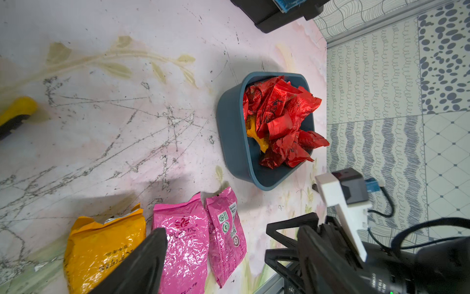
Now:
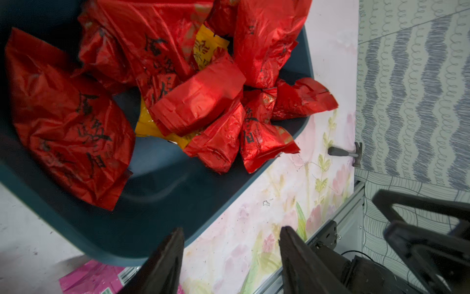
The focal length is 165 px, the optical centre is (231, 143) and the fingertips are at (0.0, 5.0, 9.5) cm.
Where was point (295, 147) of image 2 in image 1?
[311, 160]
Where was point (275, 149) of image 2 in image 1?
[302, 159]
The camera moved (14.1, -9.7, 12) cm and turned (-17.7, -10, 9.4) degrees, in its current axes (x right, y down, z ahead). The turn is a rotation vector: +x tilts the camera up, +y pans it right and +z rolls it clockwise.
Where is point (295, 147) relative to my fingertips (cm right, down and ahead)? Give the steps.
In image 1: (311, 160)
Lens distortion: small
Corrected for the turn = (311, 160) rotated by (17.7, 10, -9.4) degrees = (351, 89)
Disparity in y = 89 - 147 = -58 px
Pixels from centre = 89 - 143 = -54 px
Depth = (focal length · move down - pixels from centre · move ahead) / disparity = (165 · (-9.7) - (-54) · 12) / (-58) = (-1600.5 - (-648)) / (-58) = -952.5 / (-58) = 16.4 cm
Right of the camera = (x - centre x) · depth / focal length = (295 - 231) · 16.4 / 165 = 6.4 cm
Down from the camera = (y - centre y) · depth / focal length = (147 - 143) · 16.4 / 165 = 0.4 cm
From the fingertips = (right, down, depth) - fingertips = (6.4, 0.4, 16.4) - (0.0, 5.0, 9.5) = (6.4, -4.6, 6.9) cm
Between the fingers? no
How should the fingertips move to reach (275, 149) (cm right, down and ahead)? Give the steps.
In image 1: (302, 159)
Lens distortion: small
Corrected for the turn = (302, 159) rotated by (17.7, 10, -9.4) degrees = (340, 90)
Disparity in x = 340 - 275 = 65 px
Pixels from centre = 340 - 231 = 109 px
Depth = (focal length · move right - pixels from centre · move ahead) / disparity = (165 · 14.1 - 109 · 12) / 65 = (2326.5 - 1308) / 65 = 1018.5 / 65 = 15.7 cm
Right of the camera = (x - centre x) · depth / focal length = (275 - 231) · 15.7 / 165 = 4.2 cm
Down from the camera = (y - centre y) · depth / focal length = (149 - 143) · 15.7 / 165 = 0.6 cm
From the fingertips = (right, down, depth) - fingertips = (4.2, 0.6, 15.7) - (0.0, 5.0, 9.5) = (4.2, -4.4, 6.2) cm
Between the fingers? no
